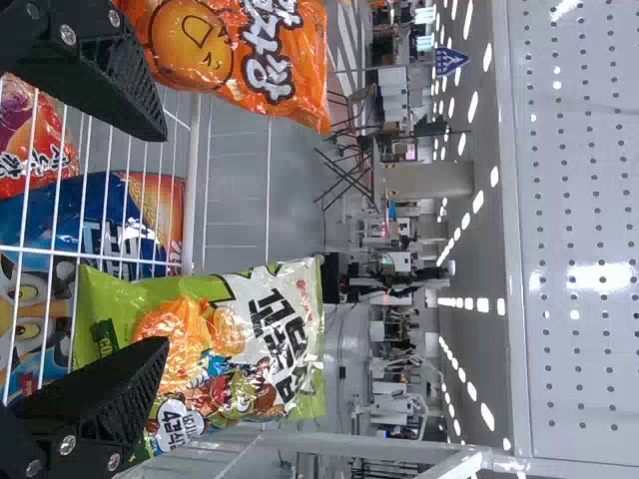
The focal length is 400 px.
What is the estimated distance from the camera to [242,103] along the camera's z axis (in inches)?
15.16

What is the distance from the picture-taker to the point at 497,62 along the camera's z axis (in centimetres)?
40.1

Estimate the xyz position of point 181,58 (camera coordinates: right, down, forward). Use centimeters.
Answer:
(-12.6, -15.8, 34.4)

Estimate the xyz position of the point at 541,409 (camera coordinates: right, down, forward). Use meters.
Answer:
(0.195, 0.155, 0.349)

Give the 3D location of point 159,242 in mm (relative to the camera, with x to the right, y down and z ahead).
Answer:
(-176, 6, 419)

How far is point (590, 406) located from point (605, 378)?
28 mm

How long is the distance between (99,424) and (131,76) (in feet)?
0.341

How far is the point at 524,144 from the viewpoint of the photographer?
1.260ft

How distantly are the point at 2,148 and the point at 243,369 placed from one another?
0.336 metres

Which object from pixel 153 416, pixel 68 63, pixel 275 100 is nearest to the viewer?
pixel 68 63

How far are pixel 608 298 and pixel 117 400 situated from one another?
39.8cm

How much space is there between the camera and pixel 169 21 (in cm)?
33.9

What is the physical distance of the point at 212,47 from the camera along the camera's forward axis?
14.00 inches

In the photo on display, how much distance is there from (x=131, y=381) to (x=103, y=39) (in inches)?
3.91

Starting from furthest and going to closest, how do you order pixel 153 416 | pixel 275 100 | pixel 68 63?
pixel 275 100 → pixel 153 416 → pixel 68 63

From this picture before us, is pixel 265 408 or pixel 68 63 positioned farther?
pixel 265 408

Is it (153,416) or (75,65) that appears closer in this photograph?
(75,65)

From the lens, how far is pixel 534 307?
0.362m

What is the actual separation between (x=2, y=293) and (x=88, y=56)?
14.93 inches

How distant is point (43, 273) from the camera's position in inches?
15.09

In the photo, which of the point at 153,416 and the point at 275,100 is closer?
the point at 153,416

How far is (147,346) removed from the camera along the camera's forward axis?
0.443 ft

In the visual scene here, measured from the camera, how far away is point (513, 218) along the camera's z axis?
0.376m
